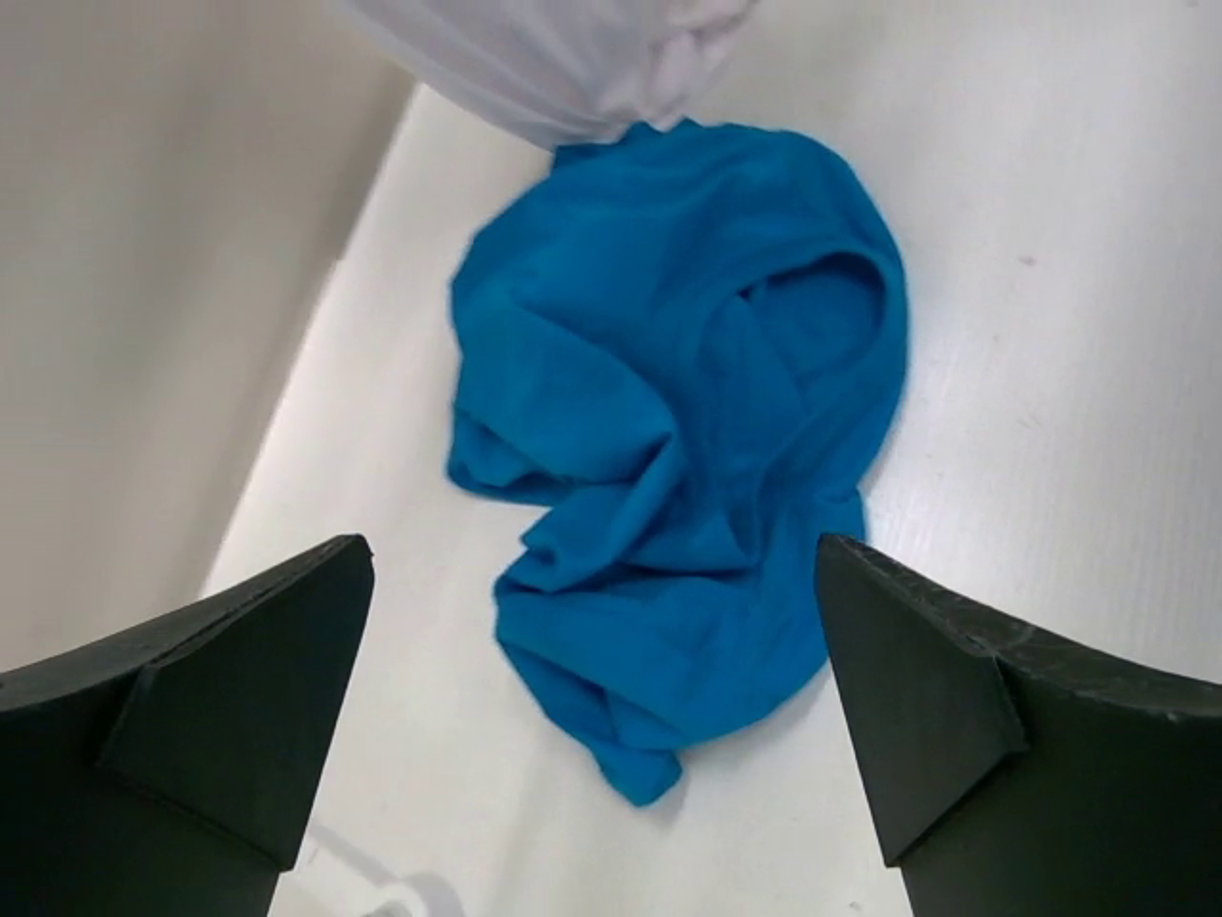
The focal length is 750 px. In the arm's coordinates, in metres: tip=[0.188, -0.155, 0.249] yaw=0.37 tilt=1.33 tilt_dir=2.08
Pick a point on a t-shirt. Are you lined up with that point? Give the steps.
T-shirt: pixel (669, 421)
Spot straight below the gripper: (879, 679)
Error right in the picture ≈ -0.068 m
Error up in the picture ≈ 0.121 m
Picture right, in the arm's axes = (cos(yaw), sin(yaw)) = (cos(0.37), sin(0.37)) = (0.932, 0.362)
Picture up, in the arm's axes = (-sin(yaw), cos(yaw)) = (-0.362, 0.932)
Move = error right × picture right + error up × picture up = -0.068 × (0.932, 0.362) + 0.121 × (-0.362, 0.932) = (-0.107, 0.088) m
Goal = tip + move = (0.188, -0.155) + (-0.107, 0.088) = (0.081, -0.067) m
Distance to move = √((-0.107)² + 0.088²) = 0.139 m
Lined up (within 0.02 m)? 0.139 ≥ 0.02, so no
